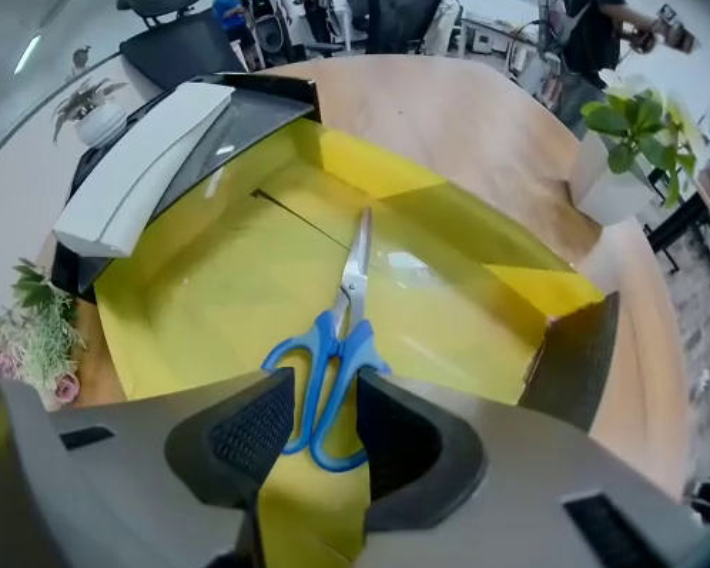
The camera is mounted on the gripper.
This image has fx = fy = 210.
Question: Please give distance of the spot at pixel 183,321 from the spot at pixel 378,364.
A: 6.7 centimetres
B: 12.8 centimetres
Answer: B

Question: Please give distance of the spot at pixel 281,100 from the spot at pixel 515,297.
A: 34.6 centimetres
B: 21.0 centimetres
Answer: B

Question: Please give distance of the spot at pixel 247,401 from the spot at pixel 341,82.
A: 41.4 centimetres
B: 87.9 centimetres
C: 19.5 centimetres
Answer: A

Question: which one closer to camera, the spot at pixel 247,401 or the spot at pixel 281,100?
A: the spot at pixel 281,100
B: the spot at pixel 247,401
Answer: B

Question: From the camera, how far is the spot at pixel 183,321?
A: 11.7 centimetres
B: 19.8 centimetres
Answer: A

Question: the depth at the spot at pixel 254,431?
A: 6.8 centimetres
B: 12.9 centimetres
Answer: A

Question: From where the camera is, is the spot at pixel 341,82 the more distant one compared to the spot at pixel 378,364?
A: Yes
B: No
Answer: A

